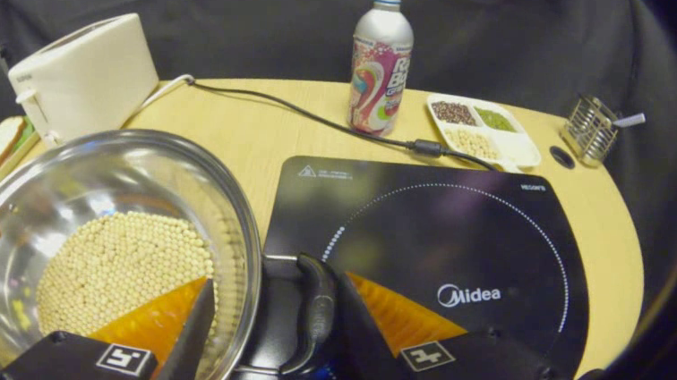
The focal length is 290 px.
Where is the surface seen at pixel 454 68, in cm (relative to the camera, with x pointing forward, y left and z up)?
(52.7, -26.2, 27.8)

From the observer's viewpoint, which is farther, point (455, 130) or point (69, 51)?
point (455, 130)

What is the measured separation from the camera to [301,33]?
0.479 metres

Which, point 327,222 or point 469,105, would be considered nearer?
point 327,222

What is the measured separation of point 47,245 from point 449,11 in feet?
2.376

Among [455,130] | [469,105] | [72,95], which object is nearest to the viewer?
[72,95]

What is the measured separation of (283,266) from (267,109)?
0.933ft

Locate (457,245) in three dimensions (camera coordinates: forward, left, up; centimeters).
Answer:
(19.5, -8.8, -4.6)

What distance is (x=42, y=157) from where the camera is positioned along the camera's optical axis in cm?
15.8

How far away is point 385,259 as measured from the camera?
185 millimetres

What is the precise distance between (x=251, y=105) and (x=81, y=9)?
1.643 feet

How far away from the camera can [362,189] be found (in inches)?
8.95

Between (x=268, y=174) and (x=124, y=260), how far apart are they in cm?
17.2

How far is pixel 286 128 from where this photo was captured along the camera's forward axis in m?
0.355

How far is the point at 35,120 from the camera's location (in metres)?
0.199

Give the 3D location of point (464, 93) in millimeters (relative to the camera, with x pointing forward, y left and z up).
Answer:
(575, -297, 233)

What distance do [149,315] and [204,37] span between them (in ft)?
1.858

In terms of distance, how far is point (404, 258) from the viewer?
7.32 inches

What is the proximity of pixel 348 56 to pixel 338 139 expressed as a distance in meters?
0.289

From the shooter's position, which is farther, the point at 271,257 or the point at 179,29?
the point at 179,29

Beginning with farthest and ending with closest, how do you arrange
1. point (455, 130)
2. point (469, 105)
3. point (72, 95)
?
point (469, 105) > point (455, 130) > point (72, 95)

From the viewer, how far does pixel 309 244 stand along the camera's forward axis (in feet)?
0.619

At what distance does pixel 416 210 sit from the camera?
21.6 cm
